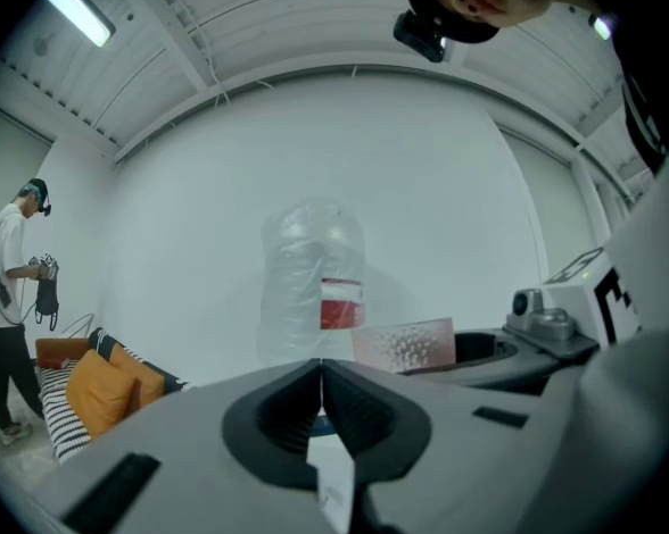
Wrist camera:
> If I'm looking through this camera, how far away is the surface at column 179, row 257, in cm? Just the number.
69.4
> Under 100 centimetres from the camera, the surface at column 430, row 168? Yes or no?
yes
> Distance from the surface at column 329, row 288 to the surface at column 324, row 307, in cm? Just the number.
3.8
